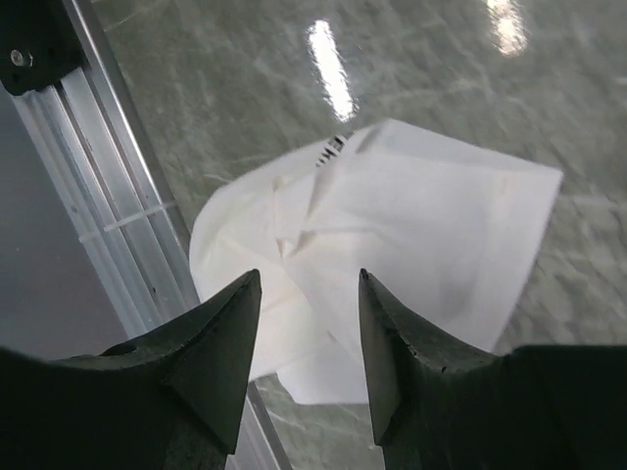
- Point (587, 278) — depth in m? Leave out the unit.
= 0.192
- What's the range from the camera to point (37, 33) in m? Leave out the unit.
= 0.244
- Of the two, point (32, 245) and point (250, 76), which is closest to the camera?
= point (250, 76)
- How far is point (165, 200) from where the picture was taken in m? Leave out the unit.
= 0.263
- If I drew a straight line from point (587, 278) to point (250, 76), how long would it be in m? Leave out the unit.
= 0.209
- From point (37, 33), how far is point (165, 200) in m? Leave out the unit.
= 0.130
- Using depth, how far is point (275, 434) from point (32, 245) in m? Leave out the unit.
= 0.254
